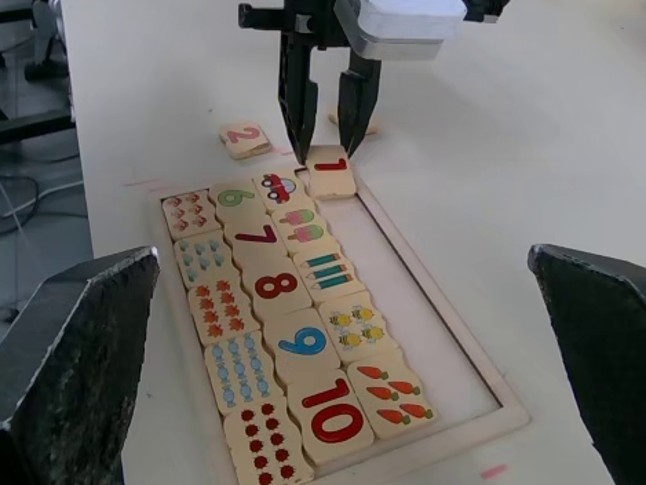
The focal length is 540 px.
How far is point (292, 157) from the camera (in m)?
0.35
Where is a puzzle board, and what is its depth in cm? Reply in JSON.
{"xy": [478, 408], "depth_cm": 22.5}
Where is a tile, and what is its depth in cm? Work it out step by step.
Location: (323, 398)
Endpoints: (314, 375), (344, 455)
Size in the image = sqrt((344 - 314)^2 + (455 - 375)^2) = 85 px
Physical size ≈ 3.5 cm
Depth = focal length * physical size / size in the image = 540 * 3.5 / 85 = 22.2 cm
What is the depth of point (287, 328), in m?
0.25
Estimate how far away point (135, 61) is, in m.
0.46
